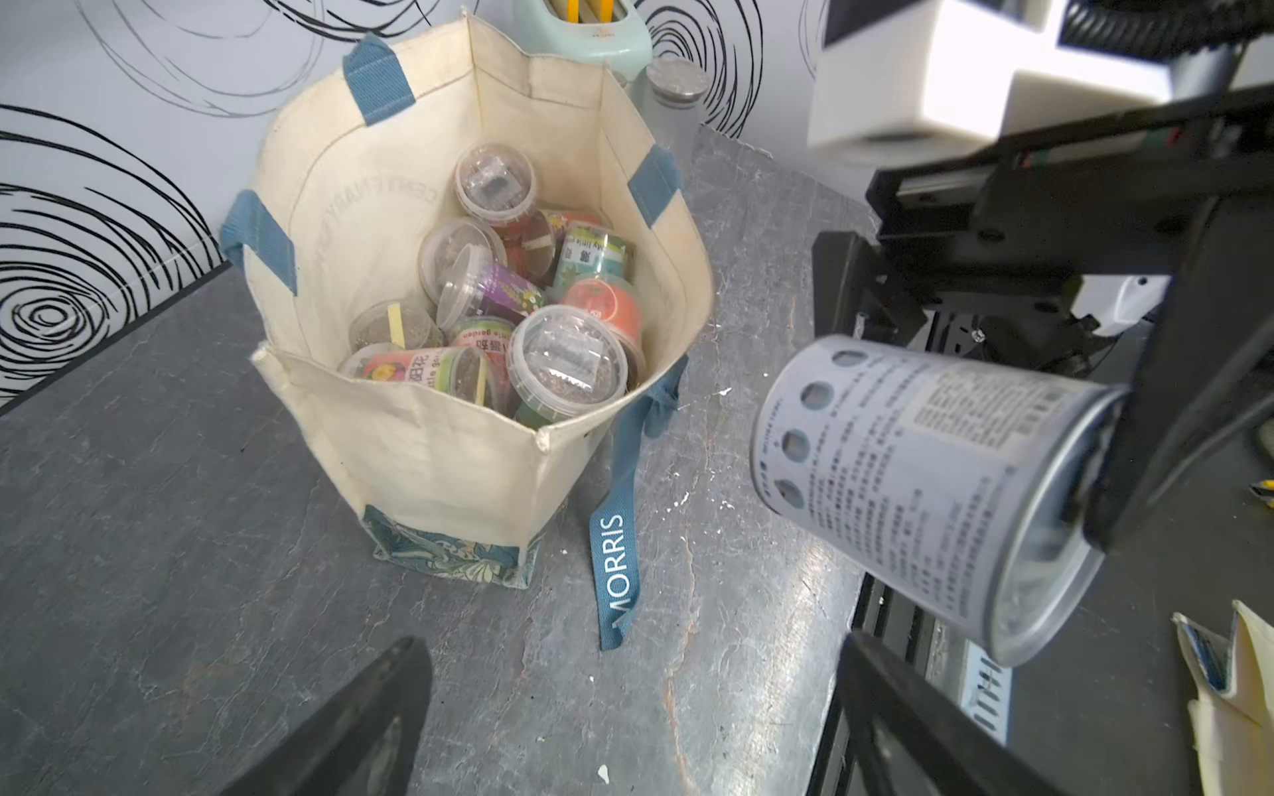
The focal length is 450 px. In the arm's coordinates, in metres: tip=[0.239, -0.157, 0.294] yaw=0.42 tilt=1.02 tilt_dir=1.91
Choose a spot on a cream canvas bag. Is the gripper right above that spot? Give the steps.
Cream canvas bag: pixel (414, 449)
Where the gripper would land: (585, 682)
Offset right in the image ≈ -0.096 m
Offset up in the image ≈ 0.090 m
Image right, in the arm's axes = (cos(yaw), sin(yaw)) = (cos(0.42), sin(0.42)) = (0.913, 0.408)
Image up, in the arm's axes = (-sin(yaw), cos(yaw)) = (-0.408, 0.913)
Move = offset right × image right + offset up × image up = -0.096 × (0.913, 0.408) + 0.090 × (-0.408, 0.913) = (-0.124, 0.043) m
New position = tip + move = (0.239, -0.157) + (-0.124, 0.043) = (0.115, -0.114) m
Length of the move = √((-0.124)² + 0.043²) = 0.131 m
Lined up (within 0.02 m)? 0.131 ≥ 0.02, so no
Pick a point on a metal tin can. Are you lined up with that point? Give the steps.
Metal tin can: pixel (924, 497)
Where the gripper would land: (585, 682)
Offset right in the image ≈ 0.074 m
Offset up in the image ≈ 0.034 m
Image right, in the arm's axes = (cos(yaw), sin(yaw)) = (cos(0.42), sin(0.42)) = (0.913, 0.408)
Image up, in the arm's axes = (-sin(yaw), cos(yaw)) = (-0.408, 0.913)
Move = offset right × image right + offset up × image up = 0.074 × (0.913, 0.408) + 0.034 × (-0.408, 0.913) = (0.054, 0.061) m
New position = tip + move = (0.239, -0.157) + (0.054, 0.061) = (0.293, -0.096) m
Length of the move = √(0.054² + 0.061²) = 0.081 m
Lined up (within 0.02 m)? 0.081 ≥ 0.02, so no
